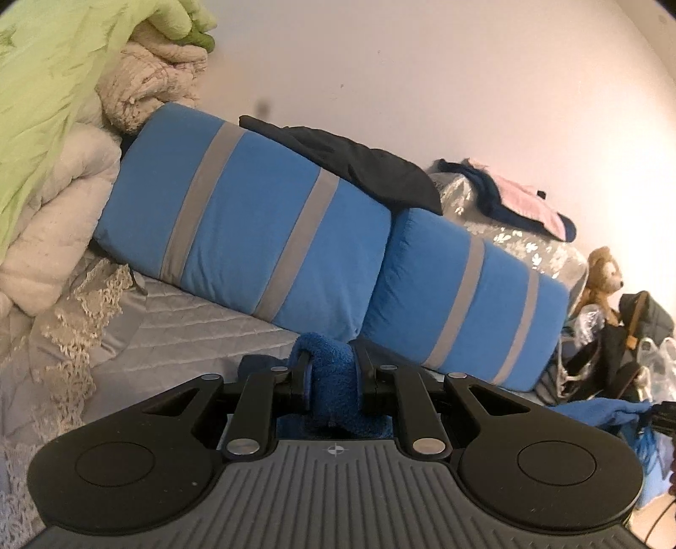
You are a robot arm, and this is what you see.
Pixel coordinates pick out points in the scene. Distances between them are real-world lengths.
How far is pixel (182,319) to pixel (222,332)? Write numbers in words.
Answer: seven centimetres
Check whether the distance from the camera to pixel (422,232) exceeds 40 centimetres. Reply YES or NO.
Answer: YES
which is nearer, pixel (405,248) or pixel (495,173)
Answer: pixel (405,248)
